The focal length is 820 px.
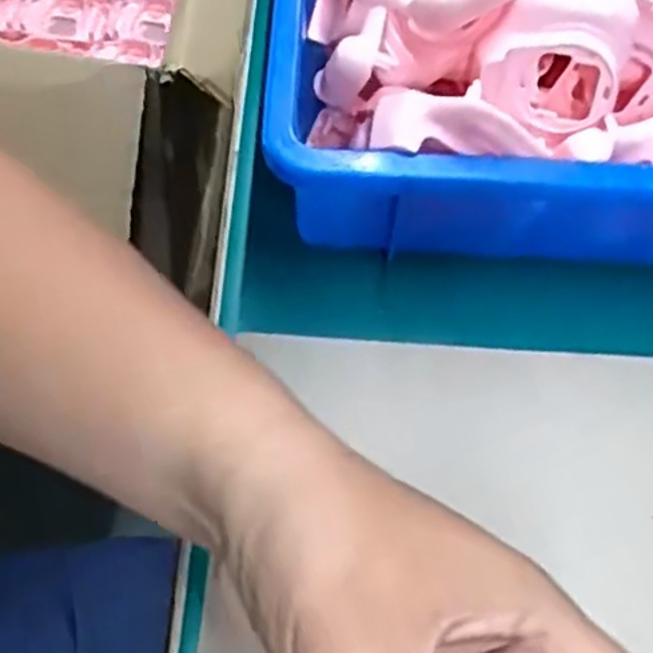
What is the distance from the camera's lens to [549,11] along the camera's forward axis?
0.312m

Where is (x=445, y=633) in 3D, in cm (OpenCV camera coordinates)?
(2.7, 7.0, 19.5)

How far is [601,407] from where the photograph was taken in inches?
13.53

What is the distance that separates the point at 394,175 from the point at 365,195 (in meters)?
0.018

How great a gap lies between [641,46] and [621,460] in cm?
17.0

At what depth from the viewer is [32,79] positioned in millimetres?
455

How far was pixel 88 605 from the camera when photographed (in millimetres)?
428

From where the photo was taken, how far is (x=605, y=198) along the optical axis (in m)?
0.321

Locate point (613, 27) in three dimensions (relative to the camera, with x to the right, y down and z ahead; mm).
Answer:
(112, -117, 311)

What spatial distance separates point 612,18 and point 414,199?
103 millimetres

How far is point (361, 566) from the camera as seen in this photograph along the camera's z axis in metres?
0.196

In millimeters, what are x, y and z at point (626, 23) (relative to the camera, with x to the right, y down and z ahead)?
(117, -118, 310)

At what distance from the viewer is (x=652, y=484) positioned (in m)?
0.332

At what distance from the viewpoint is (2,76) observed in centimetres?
45.4

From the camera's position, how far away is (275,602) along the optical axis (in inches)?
7.82
